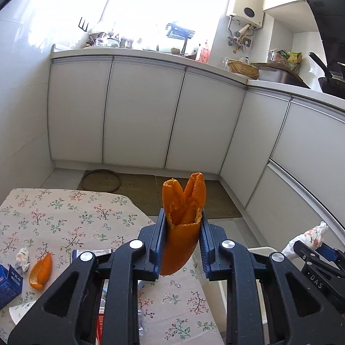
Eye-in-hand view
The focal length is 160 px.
Q1. What's the distance to point column 186, row 50 from the camera position?
1: 1.042 m 2: 0.129 m 3: 0.520 m 4: 0.259 m
A1. 1

Q2. Measure how far the orange peel at column 183, row 212 and the floral table at column 77, row 212 are from each other.
1: 0.228 m 2: 0.396 m 3: 0.131 m 4: 0.688 m
A2. 2

Q3. Could you estimate how far the floral table at column 77, row 212 is from the camera?
1: 0.382 m 2: 0.089 m 3: 0.184 m 4: 0.792 m
A3. 1

Q4. Between point column 312, row 111 and the orange peel at column 183, row 212, what's closest to the camera?
1: the orange peel at column 183, row 212 2: point column 312, row 111
A4. 1

Q5. How much distance lies between point column 264, row 225 and point column 278, row 65, point to point?
1: 0.799 m 2: 0.329 m 3: 0.512 m 4: 1.245 m
A5. 1

